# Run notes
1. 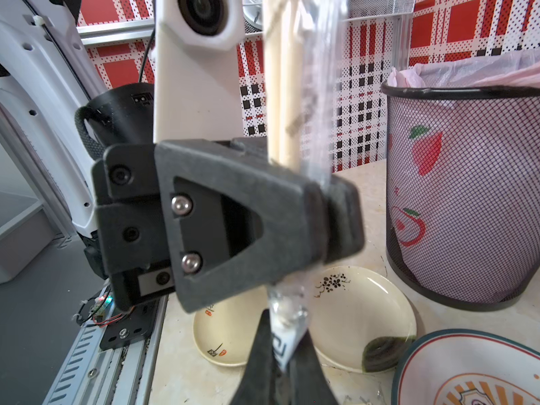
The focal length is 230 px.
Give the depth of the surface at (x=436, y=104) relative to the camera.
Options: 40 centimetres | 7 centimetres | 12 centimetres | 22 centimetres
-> 22 centimetres
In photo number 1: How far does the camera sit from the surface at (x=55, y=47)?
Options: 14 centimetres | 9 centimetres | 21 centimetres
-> 21 centimetres
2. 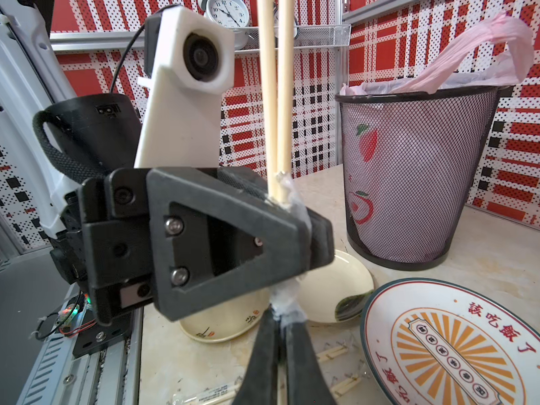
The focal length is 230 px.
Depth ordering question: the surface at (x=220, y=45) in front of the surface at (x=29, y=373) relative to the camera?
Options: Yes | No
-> Yes
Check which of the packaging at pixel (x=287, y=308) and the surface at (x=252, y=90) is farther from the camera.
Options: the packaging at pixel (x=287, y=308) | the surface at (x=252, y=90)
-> the surface at (x=252, y=90)
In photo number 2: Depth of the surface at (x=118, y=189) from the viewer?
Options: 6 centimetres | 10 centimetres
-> 10 centimetres
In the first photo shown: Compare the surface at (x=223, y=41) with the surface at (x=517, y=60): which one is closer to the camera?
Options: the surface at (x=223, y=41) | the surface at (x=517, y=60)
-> the surface at (x=223, y=41)
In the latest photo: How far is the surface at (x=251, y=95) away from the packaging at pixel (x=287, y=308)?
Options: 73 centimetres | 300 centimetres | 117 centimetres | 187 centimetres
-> 73 centimetres
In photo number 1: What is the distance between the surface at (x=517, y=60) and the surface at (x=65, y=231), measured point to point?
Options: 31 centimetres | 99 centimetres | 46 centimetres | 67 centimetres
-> 99 centimetres
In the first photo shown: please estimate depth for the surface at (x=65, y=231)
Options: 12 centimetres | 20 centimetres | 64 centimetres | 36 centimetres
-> 64 centimetres
